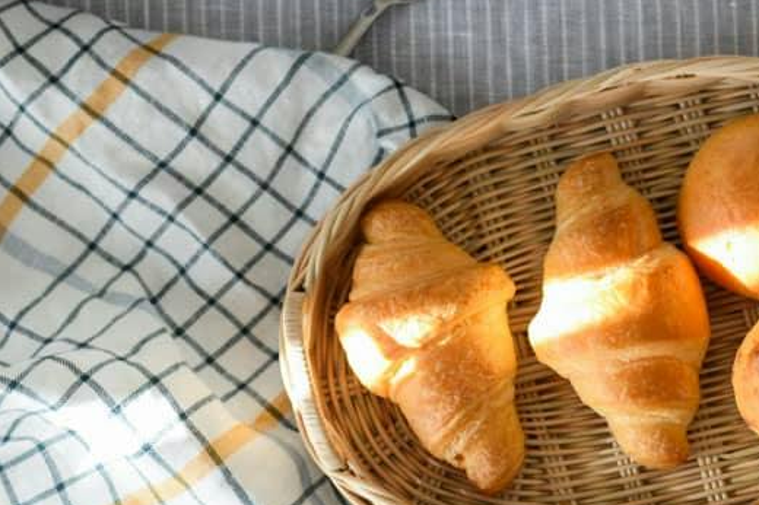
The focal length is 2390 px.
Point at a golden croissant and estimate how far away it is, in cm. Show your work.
Pixel: (621, 314)
Edges: (581, 162), (664, 469)
Size in the image = √((664 − 581)² + (469 − 162)²) = 318 px
Actual size ≈ 11.4 cm
Distance from the camera = focal length × actual size ÷ size in the image = 2390 × 11.4 ÷ 318 = 85.7 cm
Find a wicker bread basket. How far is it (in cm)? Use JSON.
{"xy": [565, 434], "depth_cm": 89.7}
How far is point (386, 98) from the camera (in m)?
0.89
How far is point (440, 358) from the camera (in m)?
0.85
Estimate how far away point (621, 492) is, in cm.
89.1
